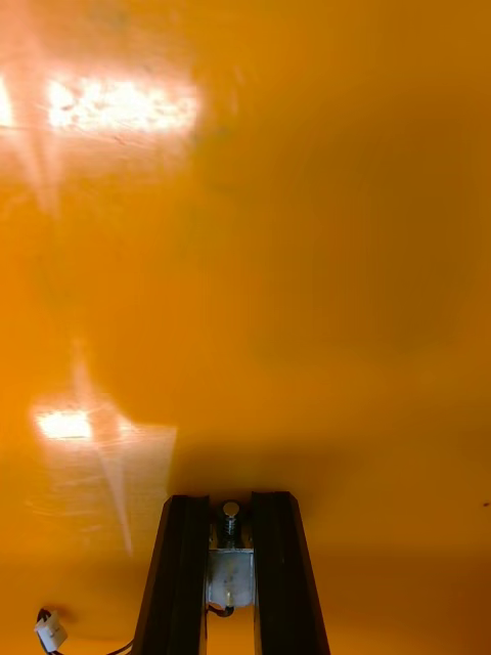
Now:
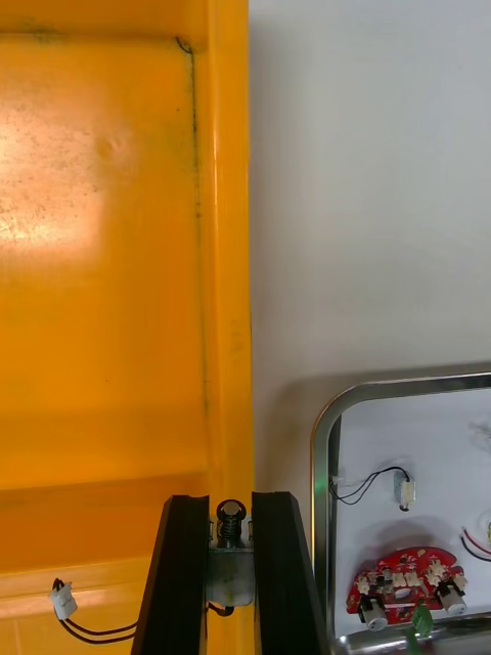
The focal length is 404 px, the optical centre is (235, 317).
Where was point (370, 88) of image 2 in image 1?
out of view
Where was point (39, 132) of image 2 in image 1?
out of view
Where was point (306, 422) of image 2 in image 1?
out of view
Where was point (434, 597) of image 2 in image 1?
out of view
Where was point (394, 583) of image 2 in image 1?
out of view
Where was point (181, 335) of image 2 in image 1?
out of view
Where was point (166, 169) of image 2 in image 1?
out of view
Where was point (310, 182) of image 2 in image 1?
out of view
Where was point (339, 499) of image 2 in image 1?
out of view
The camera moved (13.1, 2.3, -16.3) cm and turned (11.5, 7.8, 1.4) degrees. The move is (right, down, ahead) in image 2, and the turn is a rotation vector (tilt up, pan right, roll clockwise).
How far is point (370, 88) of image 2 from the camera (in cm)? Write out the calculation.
Match in image 1: out of view, so can't triangulate
Estimated depth ≈ 23.8 cm
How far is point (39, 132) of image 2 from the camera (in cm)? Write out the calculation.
Match in image 1: out of view, so can't triangulate
Estimated depth ≈ 22.1 cm
